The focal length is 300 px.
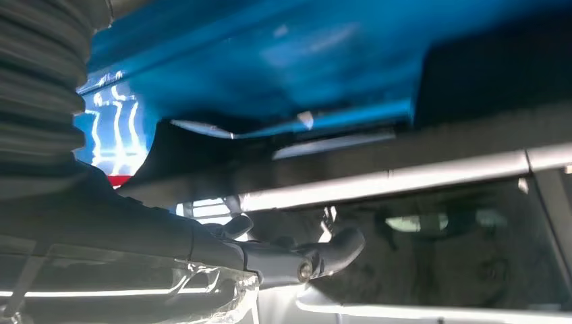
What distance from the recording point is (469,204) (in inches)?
28.96

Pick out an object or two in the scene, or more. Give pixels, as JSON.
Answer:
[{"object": "blue board", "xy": [270, 61]}]

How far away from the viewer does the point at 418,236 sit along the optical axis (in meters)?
0.776
